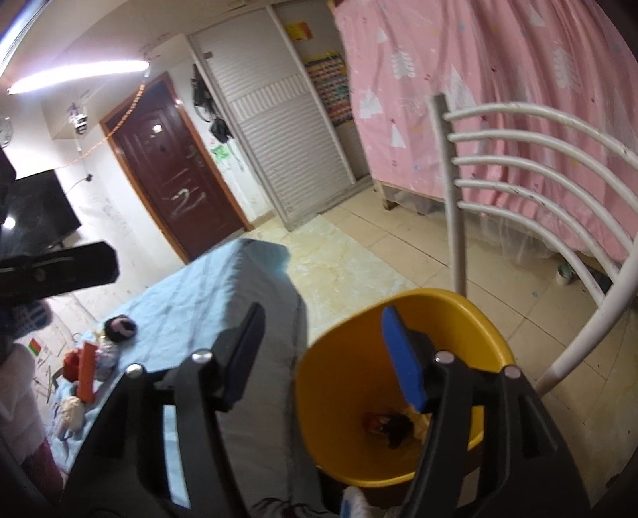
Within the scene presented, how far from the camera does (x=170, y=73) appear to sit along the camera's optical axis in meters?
1.625

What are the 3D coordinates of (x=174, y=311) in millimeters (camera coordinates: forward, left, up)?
(271, 194, -79)

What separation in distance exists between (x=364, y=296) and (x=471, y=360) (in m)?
0.975

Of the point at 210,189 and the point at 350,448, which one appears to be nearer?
the point at 350,448

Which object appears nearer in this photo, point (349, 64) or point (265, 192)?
point (349, 64)

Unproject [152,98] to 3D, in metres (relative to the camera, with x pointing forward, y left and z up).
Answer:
(1.704, 1.761, 1.584)

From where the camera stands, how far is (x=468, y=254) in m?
1.108

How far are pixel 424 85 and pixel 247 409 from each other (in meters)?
1.302

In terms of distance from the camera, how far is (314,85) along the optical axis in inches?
69.70

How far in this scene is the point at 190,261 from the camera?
2503 mm

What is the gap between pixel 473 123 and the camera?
76.8cm

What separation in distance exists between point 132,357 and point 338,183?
2.125m

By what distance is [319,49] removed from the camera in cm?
163.7

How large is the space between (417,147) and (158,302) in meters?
1.274

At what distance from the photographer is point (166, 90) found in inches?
67.98

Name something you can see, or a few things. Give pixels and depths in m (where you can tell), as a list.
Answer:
- orange box (86,375)
- yellow bin (343,371): 0.322 m
- slatted wardrobe (279,132): 1.803 m
- dark red door (172,175): 2.137 m

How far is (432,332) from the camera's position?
1.012 feet
